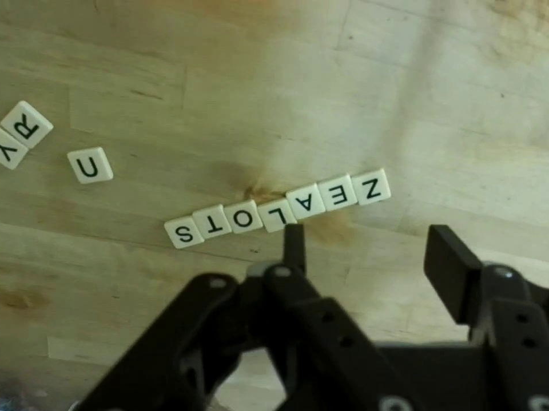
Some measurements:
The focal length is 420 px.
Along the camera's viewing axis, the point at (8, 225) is 25.6cm out.
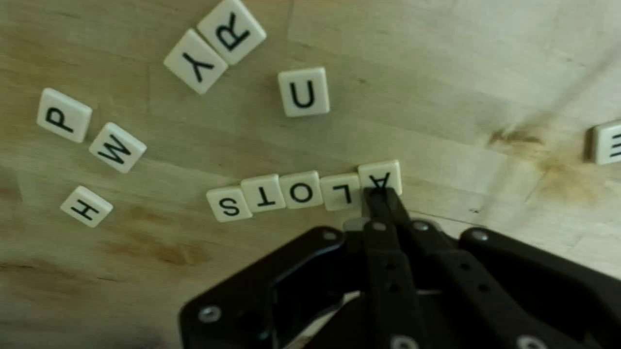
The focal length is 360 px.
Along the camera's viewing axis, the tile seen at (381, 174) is 16.9cm out.
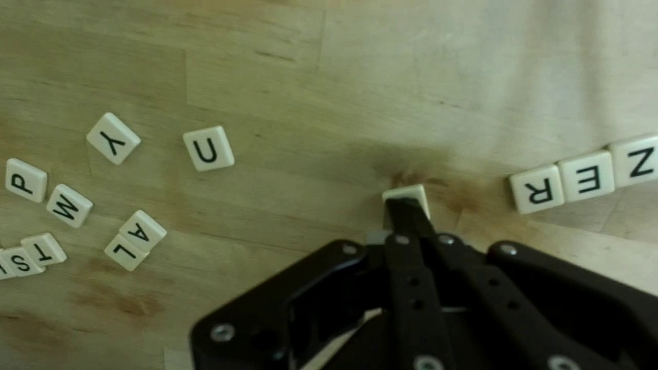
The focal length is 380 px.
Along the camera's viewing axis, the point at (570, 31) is 13.5cm out.
